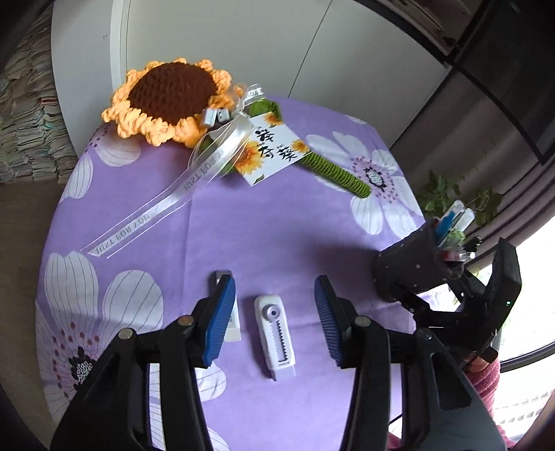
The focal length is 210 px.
Input: When you look at this photo, can you tell me which of the two, the point at (209, 267) or the purple flowered cloth at (263, 236), is positioned farther away from the camera that took it?
A. the point at (209, 267)
B. the purple flowered cloth at (263, 236)
Output: B.
Input: When you look at this photo, can you tell me which of the two, the white sliding cutter at (274, 335) or the printed card at (274, 149), is positioned farther away from the camera that took it?
A. the white sliding cutter
B. the printed card
Output: B.
Input: When you look at this photo, can you tell me which of the two, the point at (105, 200) or the point at (235, 48), is positioned farther away from the camera that took it?
A. the point at (235, 48)
B. the point at (105, 200)
Output: A.
